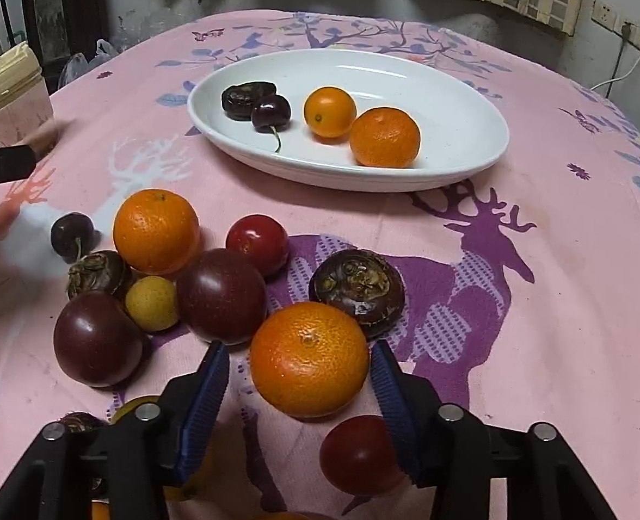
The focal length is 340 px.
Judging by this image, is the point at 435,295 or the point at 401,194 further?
the point at 401,194

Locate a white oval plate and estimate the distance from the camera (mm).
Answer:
[444, 110], 275 mm

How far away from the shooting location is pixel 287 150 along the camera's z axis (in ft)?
0.73

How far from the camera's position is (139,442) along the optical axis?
6.0cm

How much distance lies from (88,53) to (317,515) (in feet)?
5.01

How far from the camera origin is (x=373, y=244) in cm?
17.5

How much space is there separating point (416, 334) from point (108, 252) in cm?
15.6

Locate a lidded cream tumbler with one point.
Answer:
(12, 103)

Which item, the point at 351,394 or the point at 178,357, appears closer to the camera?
the point at 351,394

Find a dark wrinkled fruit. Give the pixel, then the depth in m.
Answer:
(245, 97), 0.236 m

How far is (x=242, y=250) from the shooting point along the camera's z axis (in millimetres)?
145

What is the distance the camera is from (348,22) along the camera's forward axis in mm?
497

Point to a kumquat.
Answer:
(329, 111)

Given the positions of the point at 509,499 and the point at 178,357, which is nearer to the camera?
the point at 509,499

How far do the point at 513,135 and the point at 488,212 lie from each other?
0.475 feet

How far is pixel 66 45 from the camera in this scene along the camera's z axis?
968 mm

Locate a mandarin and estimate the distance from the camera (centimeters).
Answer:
(385, 137), 18.5 centimeters

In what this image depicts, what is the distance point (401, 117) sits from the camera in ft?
0.61

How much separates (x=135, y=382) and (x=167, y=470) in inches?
3.15

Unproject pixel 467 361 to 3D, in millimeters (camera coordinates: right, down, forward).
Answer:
(67, 45, 135)

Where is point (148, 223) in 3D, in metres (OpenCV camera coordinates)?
(-0.079, -0.017, 0.140)

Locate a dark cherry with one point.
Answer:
(72, 235)

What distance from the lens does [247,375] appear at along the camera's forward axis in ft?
0.43
